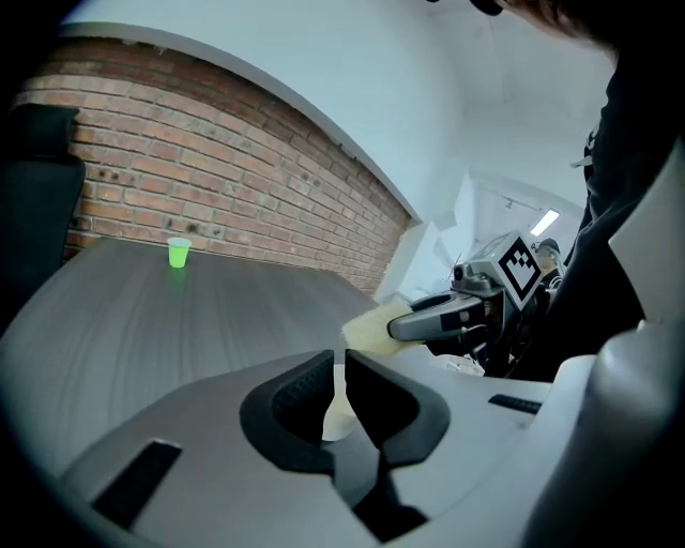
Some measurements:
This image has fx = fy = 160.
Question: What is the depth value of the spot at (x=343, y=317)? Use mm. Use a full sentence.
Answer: The spot at (x=343, y=317) lies at roughly 595 millimeters from the camera.

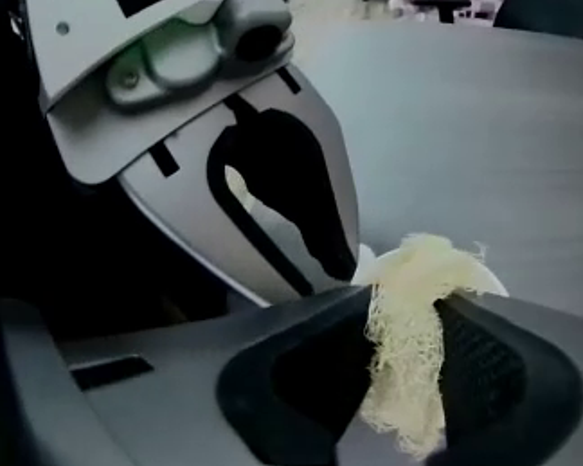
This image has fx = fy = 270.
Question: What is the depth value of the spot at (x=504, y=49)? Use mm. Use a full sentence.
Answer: The spot at (x=504, y=49) lies at roughly 302 millimeters from the camera.

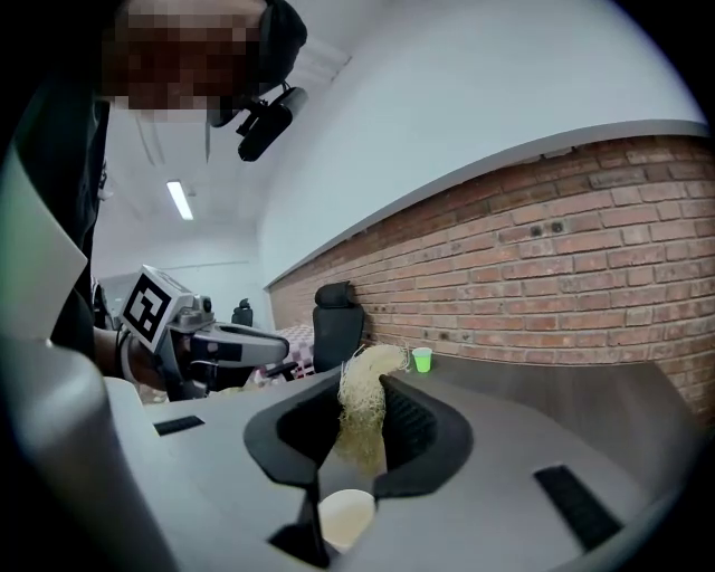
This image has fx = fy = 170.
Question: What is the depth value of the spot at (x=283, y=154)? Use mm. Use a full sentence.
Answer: The spot at (x=283, y=154) lies at roughly 1766 millimeters from the camera.

